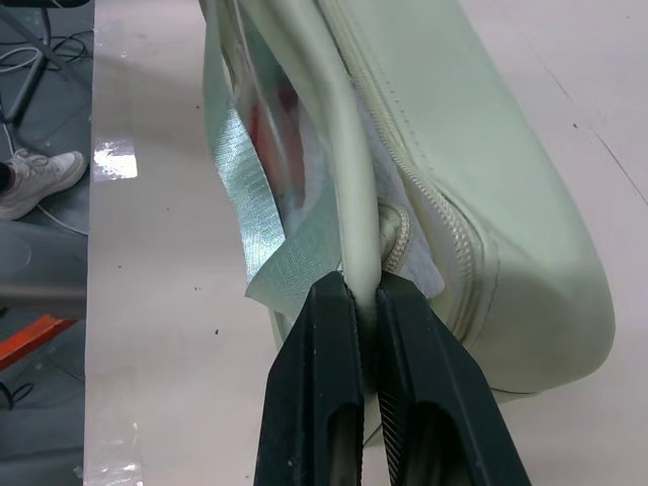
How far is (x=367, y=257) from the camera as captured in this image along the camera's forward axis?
83 mm

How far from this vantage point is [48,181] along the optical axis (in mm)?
1048

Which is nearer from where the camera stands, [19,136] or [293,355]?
[293,355]

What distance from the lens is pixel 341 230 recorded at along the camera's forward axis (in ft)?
0.286

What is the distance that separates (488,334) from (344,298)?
5.8 centimetres

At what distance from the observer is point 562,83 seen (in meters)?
0.349

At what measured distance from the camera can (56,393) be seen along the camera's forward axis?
33.25 inches

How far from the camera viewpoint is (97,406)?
0.210 m

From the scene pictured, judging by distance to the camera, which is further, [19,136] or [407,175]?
[19,136]

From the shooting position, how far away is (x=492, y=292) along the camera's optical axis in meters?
0.105

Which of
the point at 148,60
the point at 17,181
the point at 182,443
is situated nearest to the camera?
the point at 182,443

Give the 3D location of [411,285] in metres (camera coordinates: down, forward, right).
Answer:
(0.009, 0.083, 0.019)

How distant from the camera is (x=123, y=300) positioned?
0.776 feet

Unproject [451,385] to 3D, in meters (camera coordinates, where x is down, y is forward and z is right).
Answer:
(0.022, 0.062, 0.021)

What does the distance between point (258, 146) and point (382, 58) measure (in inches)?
3.07

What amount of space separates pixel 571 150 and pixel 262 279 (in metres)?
0.285

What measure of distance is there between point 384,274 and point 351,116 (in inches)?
1.45

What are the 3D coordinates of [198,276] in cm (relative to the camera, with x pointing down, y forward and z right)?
(2.0, 24.6, -7.4)

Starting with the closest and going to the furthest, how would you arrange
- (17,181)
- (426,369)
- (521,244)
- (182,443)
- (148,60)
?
(426,369) < (521,244) < (182,443) < (148,60) < (17,181)

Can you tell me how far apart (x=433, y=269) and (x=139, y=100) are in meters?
0.300

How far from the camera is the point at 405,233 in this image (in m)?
0.094

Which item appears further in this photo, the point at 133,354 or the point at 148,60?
the point at 148,60

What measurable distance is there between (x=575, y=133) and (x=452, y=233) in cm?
29.2
